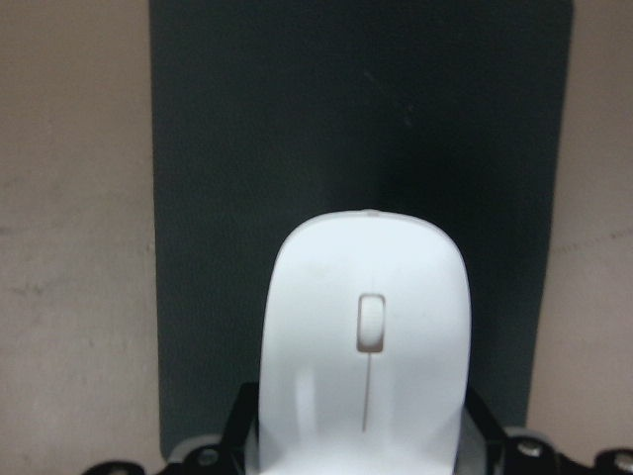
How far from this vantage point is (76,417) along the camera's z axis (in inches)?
7.88

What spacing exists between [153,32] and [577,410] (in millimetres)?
244

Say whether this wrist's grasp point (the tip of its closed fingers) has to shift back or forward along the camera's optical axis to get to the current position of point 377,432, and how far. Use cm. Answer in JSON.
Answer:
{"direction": "back", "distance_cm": 3.2}

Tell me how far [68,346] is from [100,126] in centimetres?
9.4

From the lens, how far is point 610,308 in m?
0.20

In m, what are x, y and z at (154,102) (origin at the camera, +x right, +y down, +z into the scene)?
(-0.065, -0.051, 0.178)

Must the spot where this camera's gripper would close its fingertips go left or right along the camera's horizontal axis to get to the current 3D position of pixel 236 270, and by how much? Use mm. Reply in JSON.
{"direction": "left", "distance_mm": 47}

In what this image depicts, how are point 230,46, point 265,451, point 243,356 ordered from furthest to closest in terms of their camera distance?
point 243,356 > point 230,46 > point 265,451

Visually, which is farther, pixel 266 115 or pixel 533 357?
pixel 533 357

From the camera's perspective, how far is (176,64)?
176 mm

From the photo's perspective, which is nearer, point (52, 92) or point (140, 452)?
point (52, 92)

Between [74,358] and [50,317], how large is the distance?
0.02m

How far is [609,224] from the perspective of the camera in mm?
195

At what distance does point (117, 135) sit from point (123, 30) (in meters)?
0.04

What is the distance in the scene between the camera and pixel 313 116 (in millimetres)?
181

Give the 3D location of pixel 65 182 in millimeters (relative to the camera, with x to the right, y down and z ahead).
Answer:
(-103, -21, 182)

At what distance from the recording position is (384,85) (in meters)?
0.18

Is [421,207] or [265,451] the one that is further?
[421,207]

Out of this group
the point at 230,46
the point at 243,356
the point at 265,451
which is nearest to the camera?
the point at 265,451

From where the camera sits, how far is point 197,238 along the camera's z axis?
188mm

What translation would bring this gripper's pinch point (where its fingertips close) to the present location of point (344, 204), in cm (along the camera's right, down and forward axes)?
(-0.2, -7.2, 2.7)

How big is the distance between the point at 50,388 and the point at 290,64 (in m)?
0.17

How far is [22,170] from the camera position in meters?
0.18

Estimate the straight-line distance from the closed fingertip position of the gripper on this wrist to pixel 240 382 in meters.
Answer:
0.06

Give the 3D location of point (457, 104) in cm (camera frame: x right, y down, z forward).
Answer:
(5.4, -5.2, 18.3)

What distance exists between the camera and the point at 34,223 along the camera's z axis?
0.606 feet

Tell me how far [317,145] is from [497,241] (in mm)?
86
